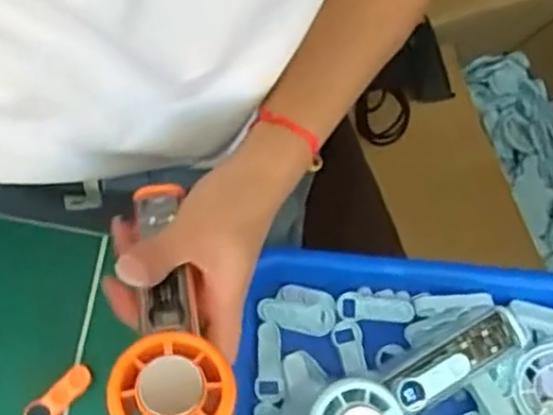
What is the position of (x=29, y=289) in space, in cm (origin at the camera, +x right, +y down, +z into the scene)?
(-17.8, 5.9, 48.1)

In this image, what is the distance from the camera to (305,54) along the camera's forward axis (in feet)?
1.318

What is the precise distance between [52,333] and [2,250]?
70 millimetres

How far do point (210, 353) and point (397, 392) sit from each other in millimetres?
133

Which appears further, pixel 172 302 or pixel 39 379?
pixel 39 379

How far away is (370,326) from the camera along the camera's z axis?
47.0cm

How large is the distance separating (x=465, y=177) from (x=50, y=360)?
0.501 meters

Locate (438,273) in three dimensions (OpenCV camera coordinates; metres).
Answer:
(0.105, 0.044, 0.468)

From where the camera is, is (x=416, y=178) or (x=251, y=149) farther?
(x=416, y=178)

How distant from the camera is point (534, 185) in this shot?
976 millimetres

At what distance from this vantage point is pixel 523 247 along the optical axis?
0.755 m

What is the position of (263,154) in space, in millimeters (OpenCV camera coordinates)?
(-8, -29, 383)

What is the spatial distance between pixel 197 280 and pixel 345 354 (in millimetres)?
141

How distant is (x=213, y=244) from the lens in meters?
0.360

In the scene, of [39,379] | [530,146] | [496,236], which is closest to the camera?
[39,379]

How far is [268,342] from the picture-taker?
0.452m

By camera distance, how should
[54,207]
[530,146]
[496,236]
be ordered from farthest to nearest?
[530,146]
[496,236]
[54,207]

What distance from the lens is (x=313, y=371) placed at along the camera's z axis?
17.72 inches

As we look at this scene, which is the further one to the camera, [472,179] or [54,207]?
[472,179]

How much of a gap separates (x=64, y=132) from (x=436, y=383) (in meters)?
0.254

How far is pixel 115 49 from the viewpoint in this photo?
0.294 m

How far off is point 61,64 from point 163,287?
0.128 metres

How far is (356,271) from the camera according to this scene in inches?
18.36
